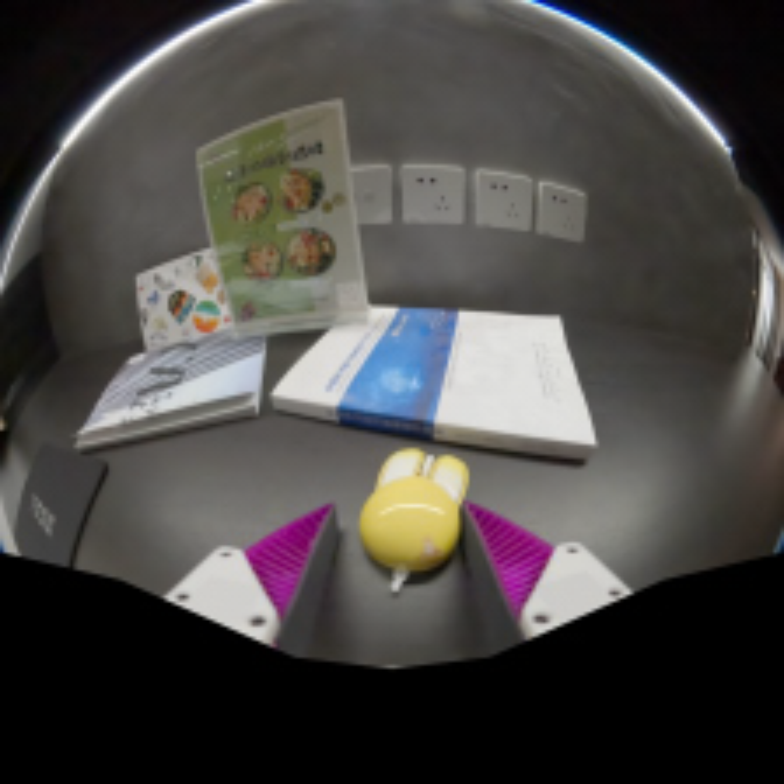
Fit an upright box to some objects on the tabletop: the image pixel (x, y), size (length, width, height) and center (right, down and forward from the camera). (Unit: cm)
1. yellow computer mouse: [411, 519]; [8.0, 5.1, 5.5]; [1.5, 7.4, 16.8] cm

